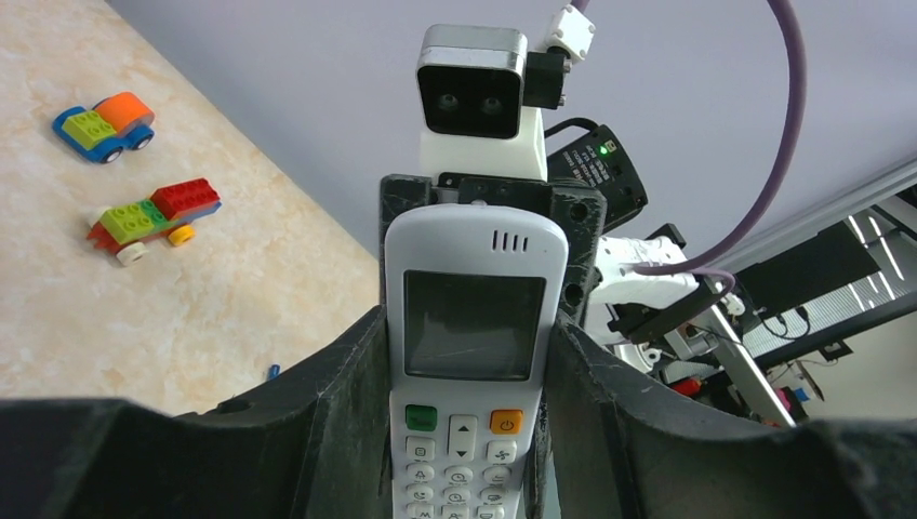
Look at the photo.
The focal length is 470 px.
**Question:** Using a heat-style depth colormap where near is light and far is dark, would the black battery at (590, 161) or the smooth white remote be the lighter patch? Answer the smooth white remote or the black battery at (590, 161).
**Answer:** the smooth white remote

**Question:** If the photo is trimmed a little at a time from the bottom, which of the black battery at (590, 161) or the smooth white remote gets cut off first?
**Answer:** the smooth white remote

